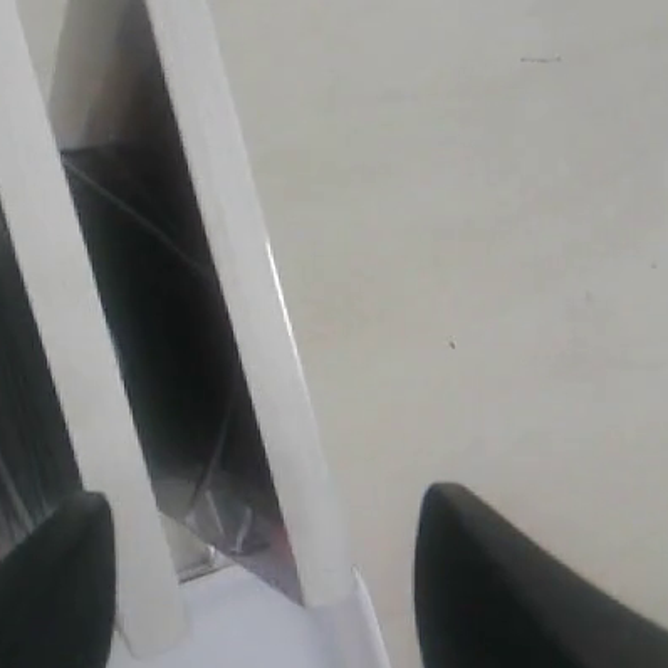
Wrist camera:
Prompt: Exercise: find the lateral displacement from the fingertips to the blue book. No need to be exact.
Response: Left 4cm.

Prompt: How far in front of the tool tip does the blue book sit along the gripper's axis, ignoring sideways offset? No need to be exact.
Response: 4cm.

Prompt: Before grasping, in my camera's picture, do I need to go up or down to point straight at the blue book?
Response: Up.

